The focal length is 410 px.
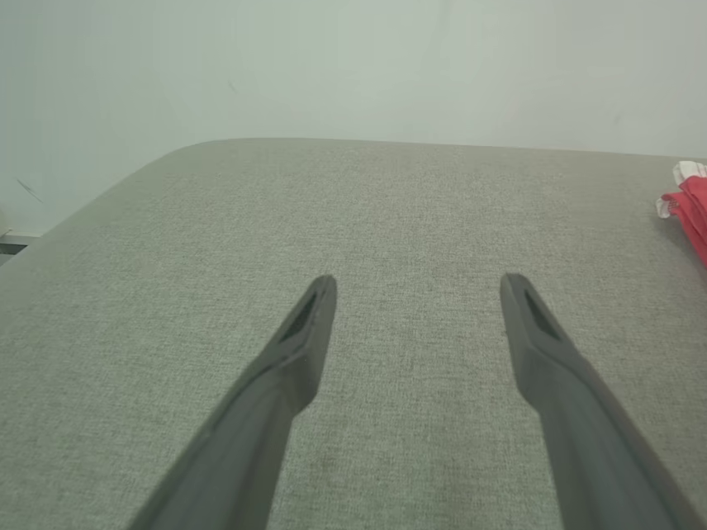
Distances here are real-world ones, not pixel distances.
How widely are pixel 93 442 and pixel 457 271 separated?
213 mm

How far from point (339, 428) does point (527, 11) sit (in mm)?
593

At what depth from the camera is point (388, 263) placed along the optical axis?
0.882 ft

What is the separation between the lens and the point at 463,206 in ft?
1.042

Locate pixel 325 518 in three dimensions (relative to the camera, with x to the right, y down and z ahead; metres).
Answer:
(-0.011, 0.103, 0.162)

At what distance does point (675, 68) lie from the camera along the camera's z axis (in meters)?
0.508

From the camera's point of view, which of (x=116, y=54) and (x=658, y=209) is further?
(x=116, y=54)

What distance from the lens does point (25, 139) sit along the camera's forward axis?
0.812 m

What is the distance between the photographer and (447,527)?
0.152 meters

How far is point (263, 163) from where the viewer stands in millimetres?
434

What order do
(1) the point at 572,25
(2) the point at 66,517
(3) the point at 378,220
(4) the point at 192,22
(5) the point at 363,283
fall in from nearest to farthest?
(2) the point at 66,517
(5) the point at 363,283
(3) the point at 378,220
(1) the point at 572,25
(4) the point at 192,22

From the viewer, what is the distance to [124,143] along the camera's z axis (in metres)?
0.772

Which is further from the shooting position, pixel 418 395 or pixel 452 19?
pixel 452 19

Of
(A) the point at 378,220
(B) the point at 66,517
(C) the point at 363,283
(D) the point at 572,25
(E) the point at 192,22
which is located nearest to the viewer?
(B) the point at 66,517

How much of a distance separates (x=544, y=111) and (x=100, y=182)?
812mm

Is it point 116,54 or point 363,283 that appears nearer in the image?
point 363,283

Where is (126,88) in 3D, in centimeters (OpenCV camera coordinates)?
(-37.1, -29.1, 71.3)

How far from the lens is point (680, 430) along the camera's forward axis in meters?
0.162

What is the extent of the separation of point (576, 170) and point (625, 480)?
0.381 metres

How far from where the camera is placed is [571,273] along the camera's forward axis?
24.0 centimetres

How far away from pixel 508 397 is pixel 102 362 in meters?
0.218

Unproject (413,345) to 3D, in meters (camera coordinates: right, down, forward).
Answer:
(0.033, 0.044, 0.216)

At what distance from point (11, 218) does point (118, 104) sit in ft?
1.395
